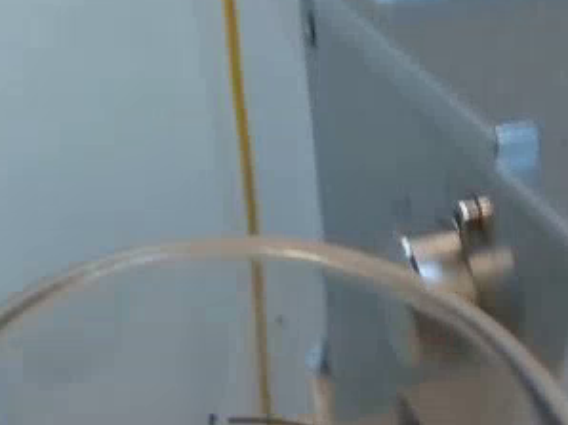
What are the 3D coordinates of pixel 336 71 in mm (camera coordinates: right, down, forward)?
(18, -49, 410)

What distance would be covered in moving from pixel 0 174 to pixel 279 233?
0.934 feet

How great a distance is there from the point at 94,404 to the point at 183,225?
1050 mm

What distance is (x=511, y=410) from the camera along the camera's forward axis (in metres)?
0.099

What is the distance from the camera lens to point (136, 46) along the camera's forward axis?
1068 millimetres

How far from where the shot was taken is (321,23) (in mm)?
418

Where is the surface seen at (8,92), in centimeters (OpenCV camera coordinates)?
(-25.1, -11.0, 105.2)

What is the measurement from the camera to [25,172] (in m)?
1.087

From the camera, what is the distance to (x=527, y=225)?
26.1cm

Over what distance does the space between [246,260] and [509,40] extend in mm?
245

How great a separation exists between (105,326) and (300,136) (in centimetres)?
103.9

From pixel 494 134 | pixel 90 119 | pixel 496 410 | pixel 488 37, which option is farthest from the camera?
pixel 90 119

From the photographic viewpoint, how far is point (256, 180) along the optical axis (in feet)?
3.767

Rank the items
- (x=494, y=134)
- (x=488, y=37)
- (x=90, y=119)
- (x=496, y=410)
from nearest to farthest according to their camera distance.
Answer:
(x=496, y=410), (x=494, y=134), (x=488, y=37), (x=90, y=119)

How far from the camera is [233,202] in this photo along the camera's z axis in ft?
3.801

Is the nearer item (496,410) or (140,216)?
(496,410)

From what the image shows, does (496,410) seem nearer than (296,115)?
Yes

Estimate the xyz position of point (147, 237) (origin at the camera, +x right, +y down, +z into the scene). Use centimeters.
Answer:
(-13.6, 2.4, 115.1)

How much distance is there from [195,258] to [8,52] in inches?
38.30

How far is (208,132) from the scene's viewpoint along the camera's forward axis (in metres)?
1.121

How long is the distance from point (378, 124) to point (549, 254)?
125mm

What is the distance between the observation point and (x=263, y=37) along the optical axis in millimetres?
1088

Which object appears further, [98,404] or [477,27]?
[477,27]
